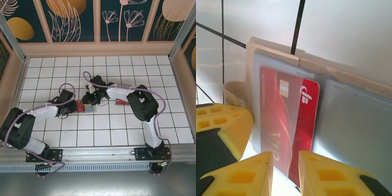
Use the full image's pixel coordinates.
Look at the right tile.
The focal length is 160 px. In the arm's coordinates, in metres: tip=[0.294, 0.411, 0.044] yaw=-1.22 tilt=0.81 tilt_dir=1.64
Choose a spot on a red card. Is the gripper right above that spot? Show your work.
Red card: pixel (289, 123)
Where the gripper would land: (307, 145)
Error right in the picture: about -0.016 m
Error up in the picture: about 0.012 m
Picture right, in the arm's axes = (cos(yaw), sin(yaw)) = (cos(-1.22), sin(-1.22)) = (0.344, -0.939)
Picture up, in the arm's axes = (-sin(yaw), cos(yaw)) = (0.939, 0.344)
Move = error right * picture right + error up * picture up = -0.016 * (0.344, -0.939) + 0.012 * (0.939, 0.344) = (0.006, 0.019) m
New position = tip + move = (0.294, 0.411) + (0.006, 0.019) = (0.300, 0.430) m
Distance to move = sqrt(0.006^2 + 0.019^2) = 0.01992 m
Lined up (within 0.02 m)? 0.01992 < 0.02, so yes
